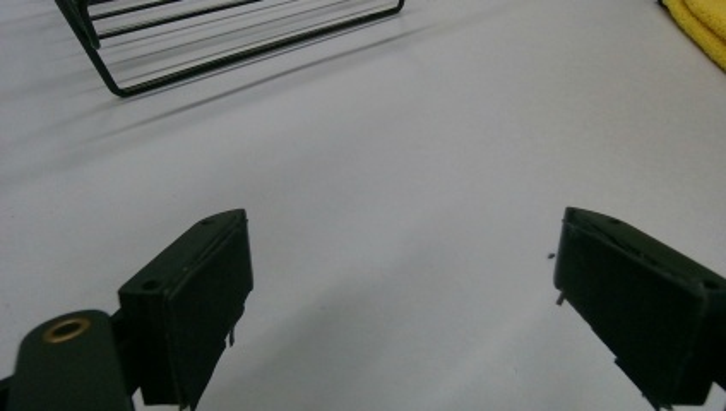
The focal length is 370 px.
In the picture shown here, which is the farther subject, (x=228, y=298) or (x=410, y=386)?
(x=410, y=386)

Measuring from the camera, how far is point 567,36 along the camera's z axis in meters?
0.27

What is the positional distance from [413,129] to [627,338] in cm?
14.6

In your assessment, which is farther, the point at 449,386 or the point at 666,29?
the point at 666,29

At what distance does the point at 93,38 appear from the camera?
0.16 meters

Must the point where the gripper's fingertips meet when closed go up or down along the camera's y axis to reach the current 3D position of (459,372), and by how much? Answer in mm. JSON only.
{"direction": "down", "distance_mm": 51}

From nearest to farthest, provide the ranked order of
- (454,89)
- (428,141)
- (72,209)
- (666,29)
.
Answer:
1. (72,209)
2. (428,141)
3. (454,89)
4. (666,29)

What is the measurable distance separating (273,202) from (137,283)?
3.89 inches

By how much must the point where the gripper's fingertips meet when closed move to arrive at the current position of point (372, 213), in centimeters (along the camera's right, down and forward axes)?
(-0.6, -0.3, 5.0)

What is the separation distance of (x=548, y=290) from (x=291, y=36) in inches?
8.09

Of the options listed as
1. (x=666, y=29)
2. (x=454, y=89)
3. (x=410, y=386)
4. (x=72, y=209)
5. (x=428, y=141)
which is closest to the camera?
(x=410, y=386)

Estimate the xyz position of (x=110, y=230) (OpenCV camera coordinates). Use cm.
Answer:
(-10.0, 1.0, 14.7)

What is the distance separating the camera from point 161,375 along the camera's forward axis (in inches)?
2.52

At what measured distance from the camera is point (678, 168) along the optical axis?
19.5 centimetres

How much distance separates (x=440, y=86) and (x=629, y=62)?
5.78 inches

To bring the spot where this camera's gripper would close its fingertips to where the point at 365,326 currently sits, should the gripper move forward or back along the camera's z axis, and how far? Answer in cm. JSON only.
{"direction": "forward", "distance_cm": 2.0}

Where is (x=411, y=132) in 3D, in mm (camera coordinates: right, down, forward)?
(26, -38, 196)

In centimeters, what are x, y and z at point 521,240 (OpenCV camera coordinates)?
(6.9, 1.6, 16.0)

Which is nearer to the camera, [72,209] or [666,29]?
[72,209]

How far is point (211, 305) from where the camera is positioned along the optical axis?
0.07 meters

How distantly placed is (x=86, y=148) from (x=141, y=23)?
0.358 feet

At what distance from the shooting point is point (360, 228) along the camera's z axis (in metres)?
0.16

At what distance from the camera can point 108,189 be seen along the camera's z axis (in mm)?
158

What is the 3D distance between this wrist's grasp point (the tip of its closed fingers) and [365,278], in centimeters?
3.9

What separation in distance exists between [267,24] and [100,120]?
0.401ft

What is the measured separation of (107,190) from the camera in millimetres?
158

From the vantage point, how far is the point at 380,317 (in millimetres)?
135
